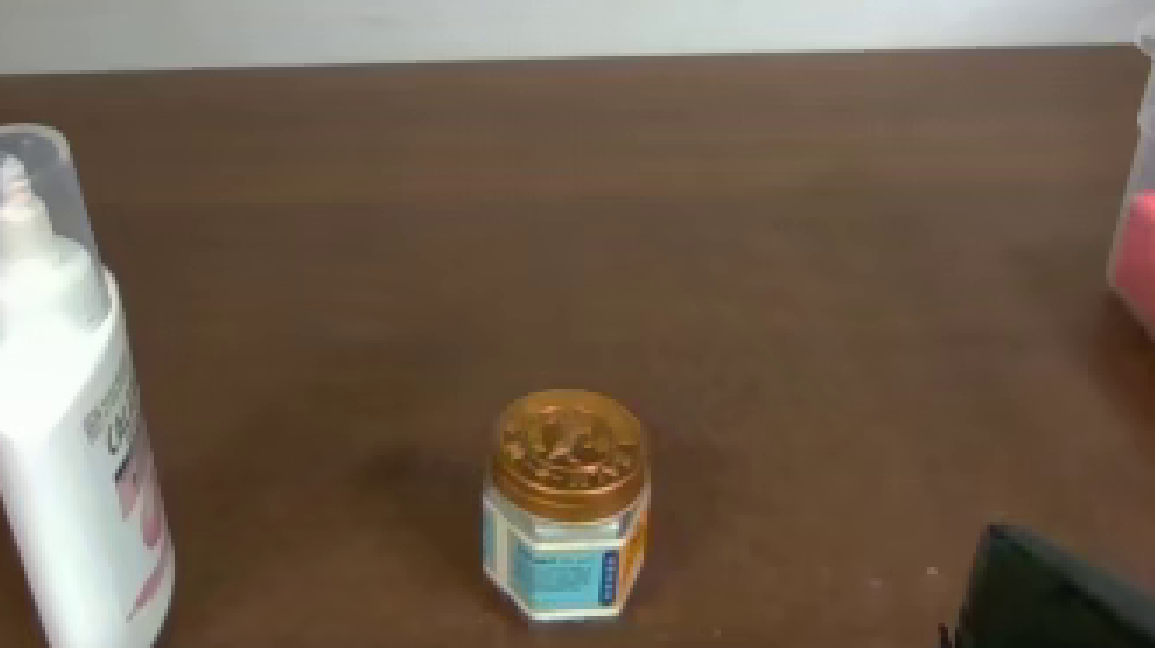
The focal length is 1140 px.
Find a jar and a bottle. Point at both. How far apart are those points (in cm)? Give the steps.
Jar: pixel (568, 474), depth ~ 28.1 cm
Bottle: pixel (54, 376), depth ~ 24.0 cm
Gap across the image ~ 11.8 cm
Depth gap = 28.1 - 24.0 = 4.1 cm
Straight-line distance = sqrt(gap across the image**2 + depth gap**2) = sqrt(11.8**2 + 4.1**2) = 12.5 cm
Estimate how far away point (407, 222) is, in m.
0.48
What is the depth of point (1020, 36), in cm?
61.8
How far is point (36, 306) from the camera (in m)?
0.24
